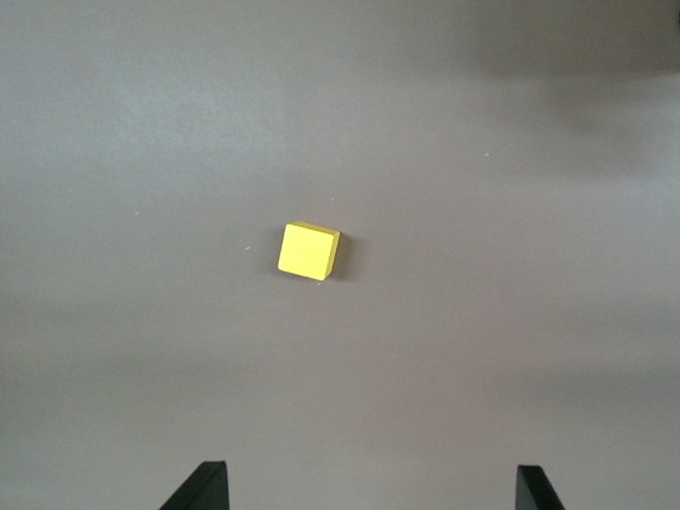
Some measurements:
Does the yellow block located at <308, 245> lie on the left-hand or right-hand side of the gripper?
left
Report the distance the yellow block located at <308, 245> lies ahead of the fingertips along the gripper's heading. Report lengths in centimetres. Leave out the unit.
35.1
